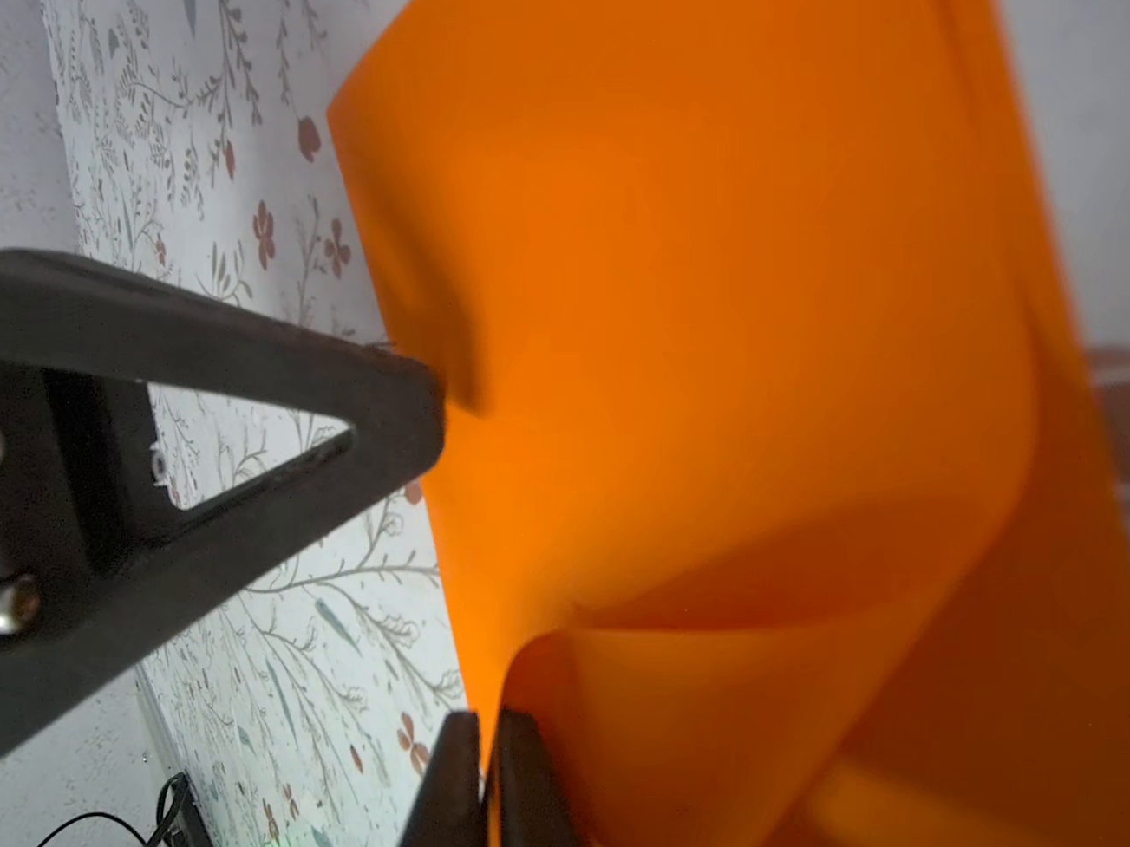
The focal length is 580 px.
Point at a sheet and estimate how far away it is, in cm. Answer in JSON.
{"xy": [700, 269], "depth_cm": 6.8}
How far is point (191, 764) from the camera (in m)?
0.421
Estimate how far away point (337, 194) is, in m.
0.132
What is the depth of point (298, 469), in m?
0.099
